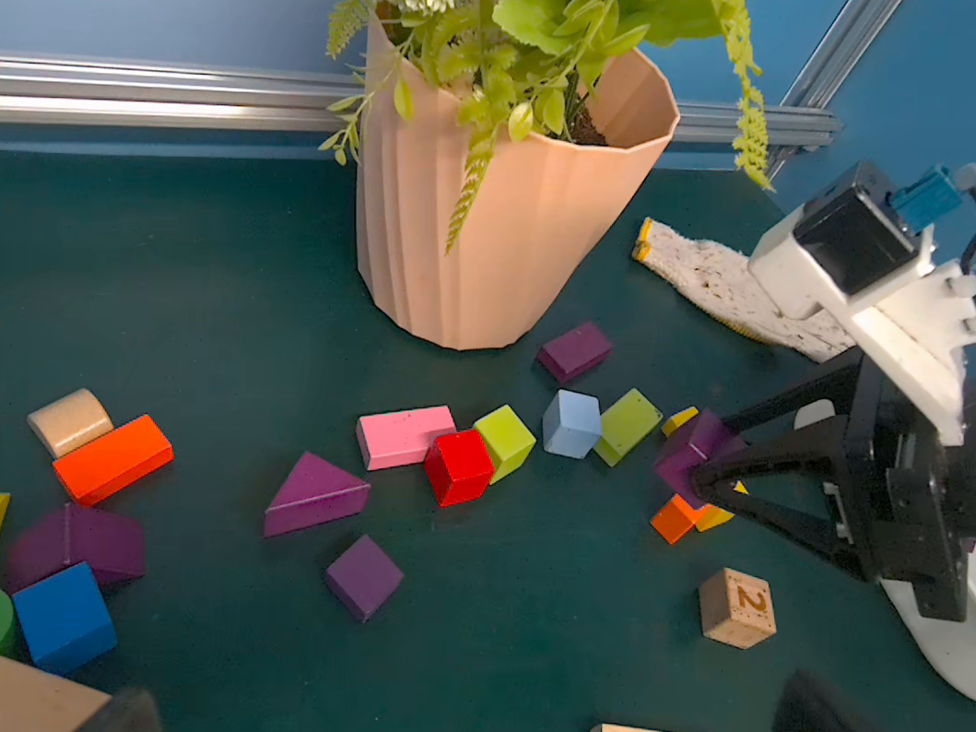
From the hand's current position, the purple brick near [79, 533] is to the left.
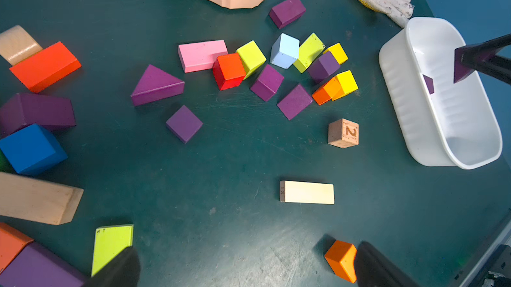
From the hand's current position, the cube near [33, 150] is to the left.
